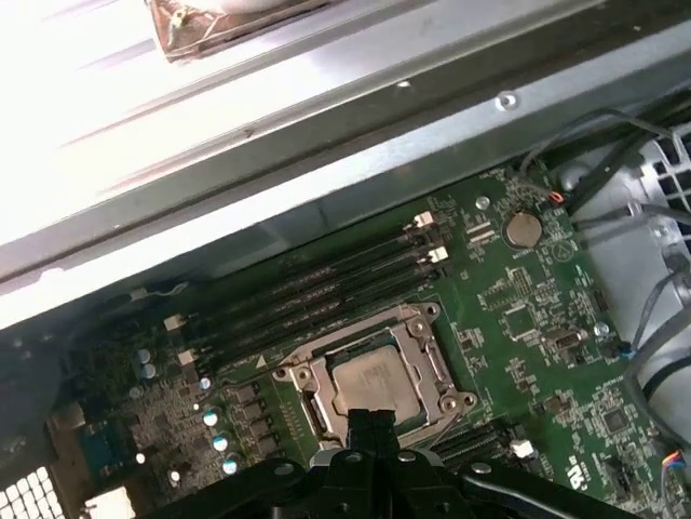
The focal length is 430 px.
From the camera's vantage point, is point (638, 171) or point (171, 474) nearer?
point (171, 474)

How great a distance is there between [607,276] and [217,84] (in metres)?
0.28

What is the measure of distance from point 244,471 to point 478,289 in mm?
180

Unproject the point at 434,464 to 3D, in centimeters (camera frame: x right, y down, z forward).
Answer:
(2.3, 5.1, 10.9)

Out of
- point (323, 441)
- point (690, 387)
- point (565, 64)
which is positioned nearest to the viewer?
point (565, 64)

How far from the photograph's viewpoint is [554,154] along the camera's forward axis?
0.26 metres

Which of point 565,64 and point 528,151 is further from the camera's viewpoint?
point 528,151

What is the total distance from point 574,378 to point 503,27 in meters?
0.23

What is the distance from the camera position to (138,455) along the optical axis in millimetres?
233

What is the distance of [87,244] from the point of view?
0.10 m

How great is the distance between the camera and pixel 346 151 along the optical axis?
10.1 cm

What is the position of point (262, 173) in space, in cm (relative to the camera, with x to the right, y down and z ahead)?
(-1.9, -2.1, 10.0)

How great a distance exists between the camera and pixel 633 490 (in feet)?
0.80

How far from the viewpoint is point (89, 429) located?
0.783ft

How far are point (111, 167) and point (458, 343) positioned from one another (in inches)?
9.60

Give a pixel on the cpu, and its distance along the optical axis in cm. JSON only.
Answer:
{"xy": [373, 378], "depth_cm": 23.9}

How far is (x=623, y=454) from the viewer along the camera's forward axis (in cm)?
24.6

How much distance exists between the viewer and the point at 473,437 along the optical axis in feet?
0.79
